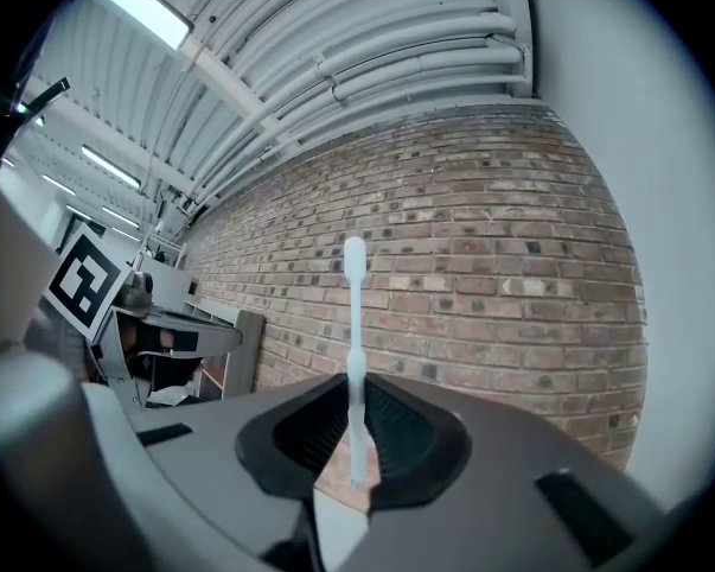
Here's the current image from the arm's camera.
Question: How far is the spot at pixel (297, 392) from where the picture was taken?
1) 3.6 cm
2) 5.3 cm
3) 7.8 cm
Answer: 3

Question: Say whether the spot at pixel (313, 205) is located less than 60 cm from the camera that shot this.
1) Yes
2) No
Answer: 2

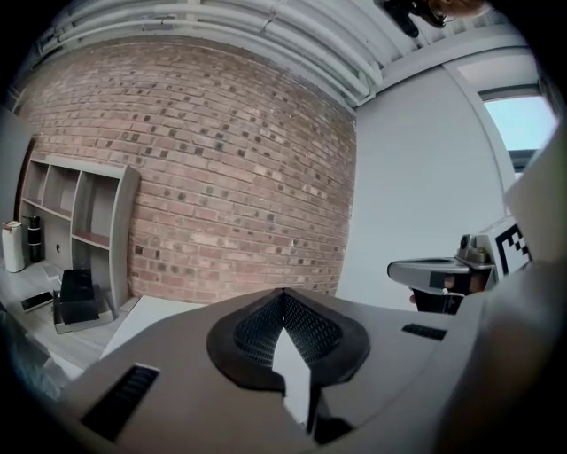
Question: How far is the spot at pixel (347, 233) from where the picture was taken?
1) 102.6 cm
2) 283.6 cm
3) 170.5 cm
Answer: 1

Question: Say whether the spot at pixel (315, 182) is located less than 40 cm from the camera that shot this.
1) Yes
2) No
Answer: 2

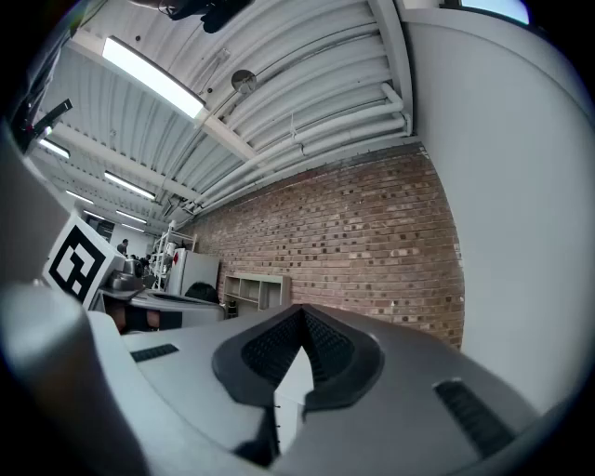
Question: How far is the spot at pixel (344, 138) from where the picture was taken?
1) 215.8 cm
2) 106.9 cm
Answer: 2

Question: Say whether the spot at pixel (406, 175) is located less than 70 cm from the camera that shot this.
1) No
2) Yes
Answer: 1

